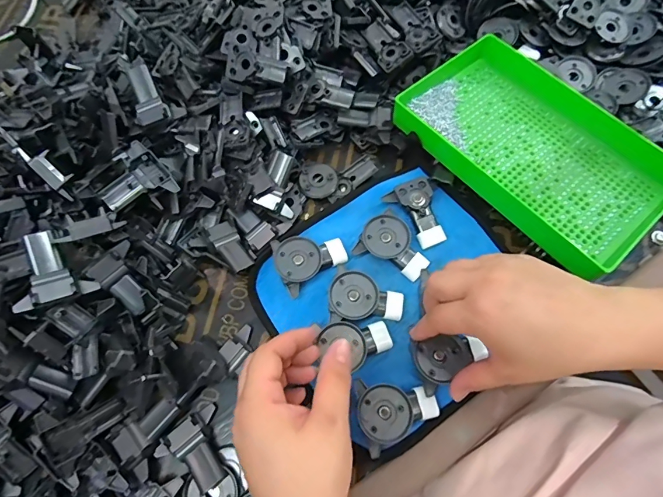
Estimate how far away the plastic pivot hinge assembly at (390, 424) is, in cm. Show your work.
Edges: (355, 413), (439, 413)
Real size ≈ 6.8 cm
Apparent size = 439 - 355 = 84 px
Focal length ≈ 410 px
Depth = focal length × real size / apparent size = 410 × 6.8 / 84 = 33.2 cm
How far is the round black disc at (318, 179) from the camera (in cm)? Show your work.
Edges: (298, 181), (338, 181)
Real size ≈ 4.2 cm
Apparent size = 338 - 298 = 40 px
Depth = focal length × real size / apparent size = 410 × 4.2 / 40 = 43.0 cm
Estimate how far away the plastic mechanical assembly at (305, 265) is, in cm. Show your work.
Edges: (279, 275), (341, 240)
Real size ≈ 6.7 cm
Apparent size = √((341 - 279)² + (275 - 240)²) = 71 px
Depth = focal length × real size / apparent size = 410 × 6.7 / 71 = 38.7 cm
